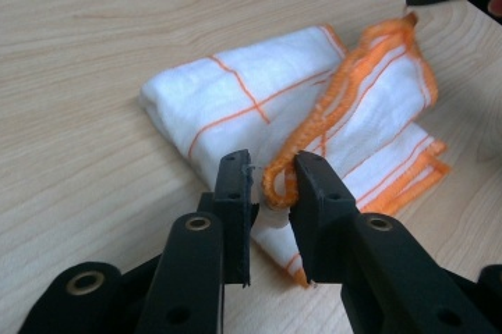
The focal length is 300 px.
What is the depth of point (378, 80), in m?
0.144
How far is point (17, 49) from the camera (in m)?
0.161
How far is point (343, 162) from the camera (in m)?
0.136
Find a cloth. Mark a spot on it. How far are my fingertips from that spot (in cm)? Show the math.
Where the fingertips would meet: pixel (268, 187), depth ≈ 11.4 cm
Cloth: pixel (285, 95), depth ≈ 16.5 cm
Forward = object depth − fingertip depth = 16.5 − 11.4 = 5.1 cm
Right of the fingertips ≈ 1.3 cm
Down from the fingertips ≈ -4.7 cm
Total distance = √(forward² + right² + down²) = √(5.1² + 1.3² + (-4.7)²) = 7.1 cm
